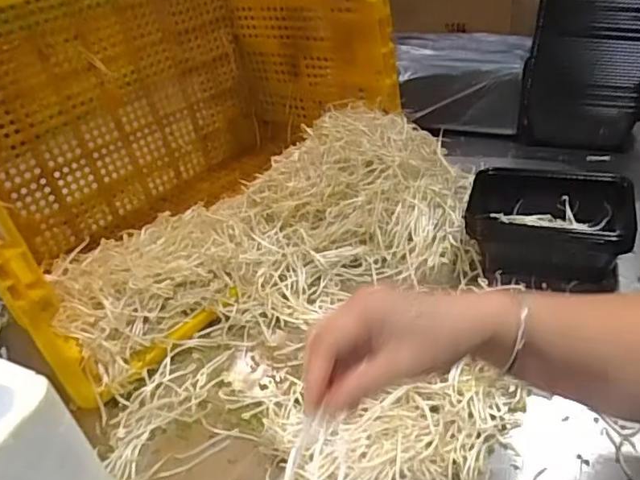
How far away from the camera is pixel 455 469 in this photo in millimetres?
481

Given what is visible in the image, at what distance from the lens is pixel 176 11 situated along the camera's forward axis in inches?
34.79

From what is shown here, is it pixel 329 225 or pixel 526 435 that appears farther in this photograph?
pixel 329 225

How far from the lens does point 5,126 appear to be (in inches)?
29.40

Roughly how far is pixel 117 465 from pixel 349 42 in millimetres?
623

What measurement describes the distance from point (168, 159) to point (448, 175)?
0.460m

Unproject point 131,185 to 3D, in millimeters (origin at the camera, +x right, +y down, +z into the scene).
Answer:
(-296, -86, 895)

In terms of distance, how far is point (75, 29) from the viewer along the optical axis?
779mm

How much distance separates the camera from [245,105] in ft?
3.350

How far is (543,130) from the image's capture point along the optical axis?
2.930 ft

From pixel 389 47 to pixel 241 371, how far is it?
1.642ft

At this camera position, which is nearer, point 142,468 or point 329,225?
point 142,468

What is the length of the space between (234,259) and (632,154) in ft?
2.102

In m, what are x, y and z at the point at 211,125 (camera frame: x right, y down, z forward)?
(-0.190, -0.202, 0.991)

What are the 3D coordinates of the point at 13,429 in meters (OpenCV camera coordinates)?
(-0.184, 0.114, 0.347)

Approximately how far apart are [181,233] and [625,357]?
0.515 m

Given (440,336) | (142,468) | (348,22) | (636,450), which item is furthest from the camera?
(348,22)

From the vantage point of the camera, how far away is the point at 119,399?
1.945 ft

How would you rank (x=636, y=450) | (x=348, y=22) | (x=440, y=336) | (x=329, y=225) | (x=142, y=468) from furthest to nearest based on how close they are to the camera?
(x=348, y=22)
(x=329, y=225)
(x=142, y=468)
(x=636, y=450)
(x=440, y=336)

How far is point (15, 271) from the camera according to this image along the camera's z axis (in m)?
0.499

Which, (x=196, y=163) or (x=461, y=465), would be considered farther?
(x=196, y=163)

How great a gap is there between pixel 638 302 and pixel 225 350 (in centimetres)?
43.0

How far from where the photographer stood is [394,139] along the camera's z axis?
78.2cm
